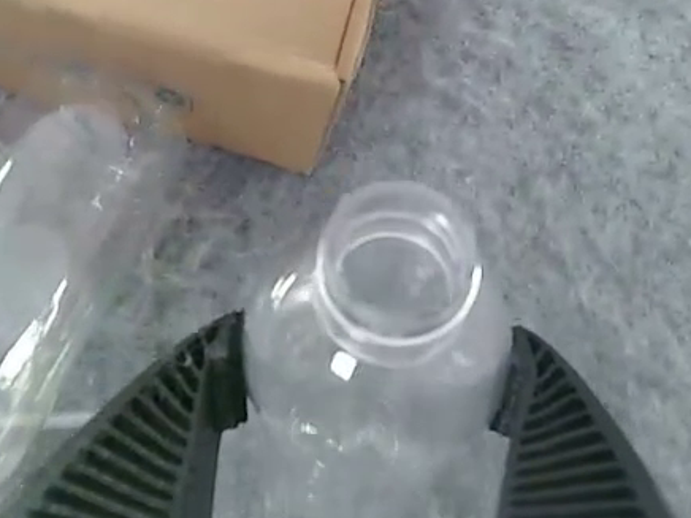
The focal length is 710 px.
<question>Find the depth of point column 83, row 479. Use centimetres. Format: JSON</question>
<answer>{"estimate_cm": 9.3}</answer>
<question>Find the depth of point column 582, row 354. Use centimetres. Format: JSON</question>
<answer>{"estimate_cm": 20.0}</answer>
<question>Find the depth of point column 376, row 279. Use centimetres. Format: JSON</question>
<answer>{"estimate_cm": 11.8}</answer>
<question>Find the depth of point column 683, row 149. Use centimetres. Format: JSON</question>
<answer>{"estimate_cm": 22.1}</answer>
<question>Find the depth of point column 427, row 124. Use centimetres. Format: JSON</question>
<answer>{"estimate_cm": 20.8}</answer>
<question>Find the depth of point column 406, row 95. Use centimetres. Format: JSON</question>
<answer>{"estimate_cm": 20.9}</answer>
